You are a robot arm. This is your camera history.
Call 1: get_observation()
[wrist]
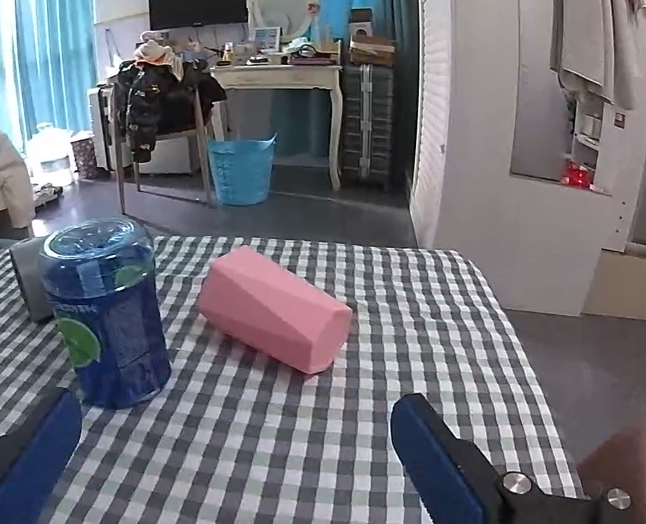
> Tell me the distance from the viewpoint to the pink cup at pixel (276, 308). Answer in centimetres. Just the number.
27
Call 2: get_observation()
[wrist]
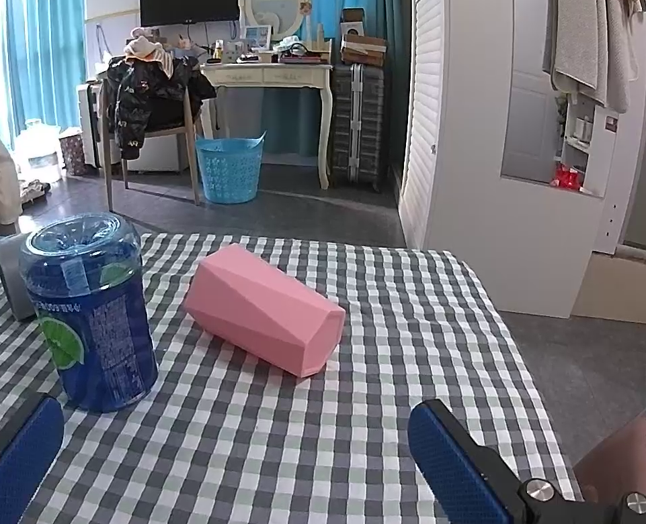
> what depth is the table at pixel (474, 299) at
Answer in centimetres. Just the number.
38
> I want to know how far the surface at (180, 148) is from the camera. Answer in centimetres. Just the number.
245
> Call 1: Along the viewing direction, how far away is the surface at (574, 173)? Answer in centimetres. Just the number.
111
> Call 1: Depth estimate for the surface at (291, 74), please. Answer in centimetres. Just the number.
212
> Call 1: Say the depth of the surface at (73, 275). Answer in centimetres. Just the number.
19
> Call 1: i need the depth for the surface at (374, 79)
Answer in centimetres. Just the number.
209
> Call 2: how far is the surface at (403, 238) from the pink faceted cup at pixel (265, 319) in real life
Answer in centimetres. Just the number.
163
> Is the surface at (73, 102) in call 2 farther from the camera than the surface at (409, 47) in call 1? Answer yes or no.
yes
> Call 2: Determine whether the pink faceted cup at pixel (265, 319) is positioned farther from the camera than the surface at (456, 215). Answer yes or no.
no
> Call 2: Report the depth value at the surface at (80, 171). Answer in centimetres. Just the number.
251
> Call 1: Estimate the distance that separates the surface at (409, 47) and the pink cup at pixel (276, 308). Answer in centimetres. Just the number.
243
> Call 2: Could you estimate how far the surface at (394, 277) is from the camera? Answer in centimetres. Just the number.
40
